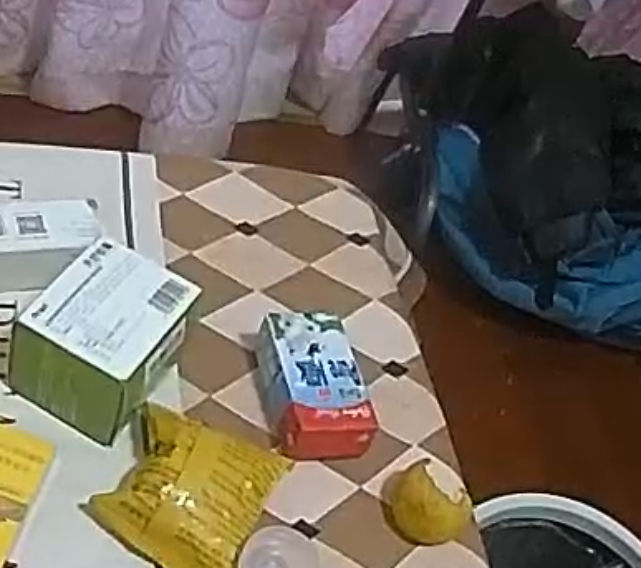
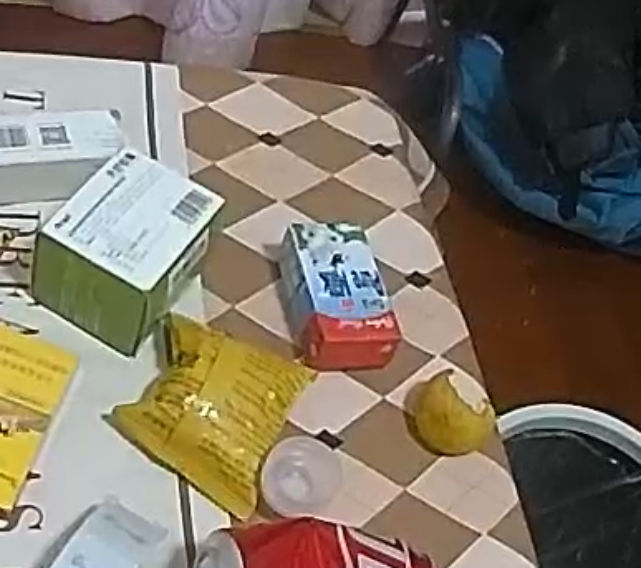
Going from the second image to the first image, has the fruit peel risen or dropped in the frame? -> Dropped
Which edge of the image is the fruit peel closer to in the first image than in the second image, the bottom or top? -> Bottom
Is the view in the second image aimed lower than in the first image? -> Yes
